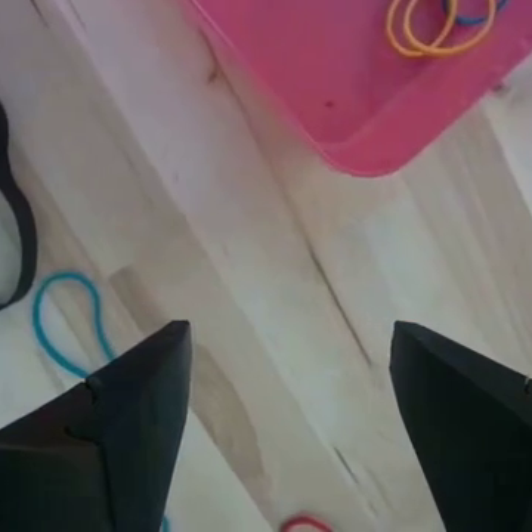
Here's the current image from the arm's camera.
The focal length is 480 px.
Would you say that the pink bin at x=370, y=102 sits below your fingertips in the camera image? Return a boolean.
false
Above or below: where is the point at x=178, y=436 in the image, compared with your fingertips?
below
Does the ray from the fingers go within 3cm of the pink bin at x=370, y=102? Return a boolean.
false
